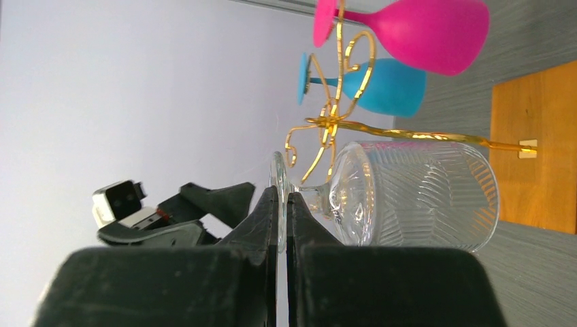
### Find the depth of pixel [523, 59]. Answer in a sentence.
In camera coordinates, pixel [523, 59] has a depth of 440 mm.

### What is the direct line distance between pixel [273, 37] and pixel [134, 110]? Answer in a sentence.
A string stretched from pixel [273, 37] to pixel [134, 110] would measure 388 mm.

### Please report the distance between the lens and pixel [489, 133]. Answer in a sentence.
Along the camera's viewing axis, pixel [489, 133] is 487 mm out.

